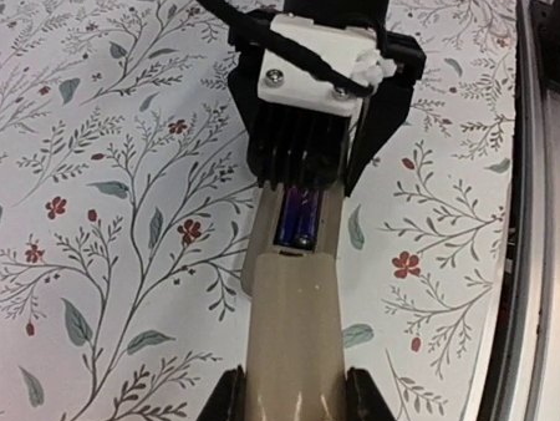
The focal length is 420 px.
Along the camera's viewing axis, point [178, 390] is 20.3 cm out.
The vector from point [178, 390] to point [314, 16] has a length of 20.0 cm.
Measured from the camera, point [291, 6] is 20.0 cm away.
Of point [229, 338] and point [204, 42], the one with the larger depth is point [204, 42].
